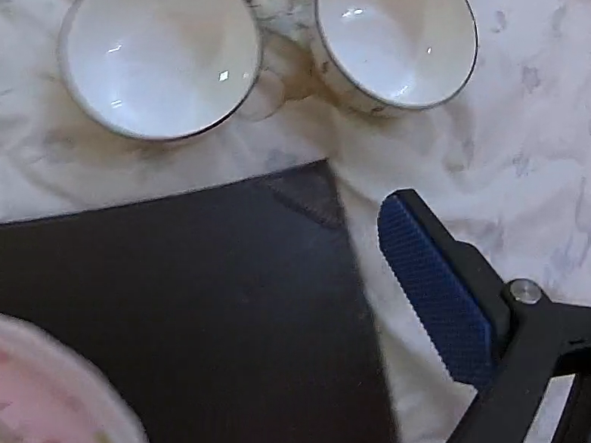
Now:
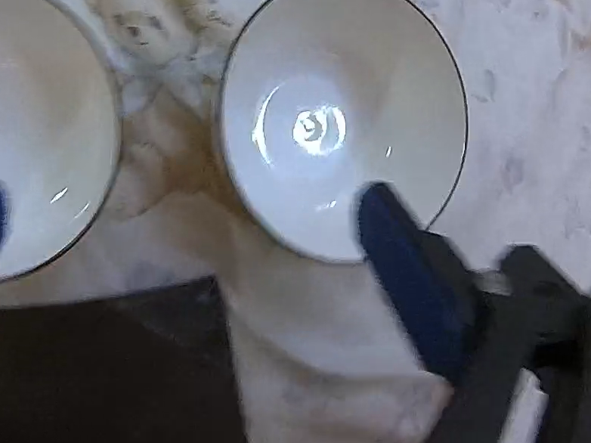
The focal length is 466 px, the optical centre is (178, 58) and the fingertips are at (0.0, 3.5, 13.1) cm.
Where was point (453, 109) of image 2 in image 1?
[465, 26]
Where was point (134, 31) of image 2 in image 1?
out of view
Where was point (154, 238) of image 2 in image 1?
[280, 131]
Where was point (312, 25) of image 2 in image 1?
out of view
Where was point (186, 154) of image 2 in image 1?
[295, 73]
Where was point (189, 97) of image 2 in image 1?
[293, 35]
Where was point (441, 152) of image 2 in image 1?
[461, 49]
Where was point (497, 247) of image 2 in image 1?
[525, 131]
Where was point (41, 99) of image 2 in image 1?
[194, 45]
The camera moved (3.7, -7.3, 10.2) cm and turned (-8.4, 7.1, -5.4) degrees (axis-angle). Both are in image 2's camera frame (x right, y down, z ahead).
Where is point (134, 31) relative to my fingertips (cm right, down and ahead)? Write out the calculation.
In image 1: out of view, so can't triangulate
Estimated depth ≈ 21.9 cm
Right of the camera = (x - centre x) × depth / focal length = (134 - 178) × 21.9 / 466 = -2.1 cm
Down from the camera = (y - centre y) × depth / focal length = (31 - 58) × 21.9 / 466 = -1.3 cm
From the fingertips = (right, down, depth) - fingertips = (-2.1, -1.3, 21.9) - (0.0, 3.5, 13.1) = (-2.1, -4.8, 8.8) cm
Between the fingers? no
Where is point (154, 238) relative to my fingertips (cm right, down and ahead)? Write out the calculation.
In image 1: (280, 131)
Lens distortion: small
With the camera's turn undone = (280, 131) rotated by (8.4, -7.1, 5.4) degrees = (216, 68)
Parallax in y = 68 - 238 = -170 px
Pixels from centre = 68 - 58 = 10 px
Depth = (focal length × move down - pixels from centre × move ahead) / parallax = (466 × (-7.3) - 10 × 10.2) / (-170) = (-3401.8 - 102) / (-170) = -3503.8 / (-170) = 20.6 cm
Right of the camera ≈ -1.1 cm
Down from the camera ≈ 8.4 cm
From the fingertips = (right, down, depth) - fingertips = (-1.1, 8.4, 20.6) - (0.0, 3.5, 13.1) = (-1.1, 4.9, 7.5) cm
Between the fingers? no
